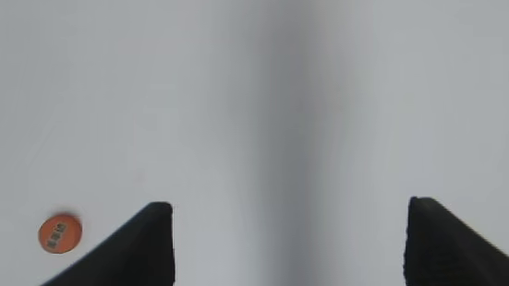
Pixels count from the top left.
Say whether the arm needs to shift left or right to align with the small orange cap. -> Left, judging by the image.
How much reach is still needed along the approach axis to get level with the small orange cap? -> Approx. 0.195 m.
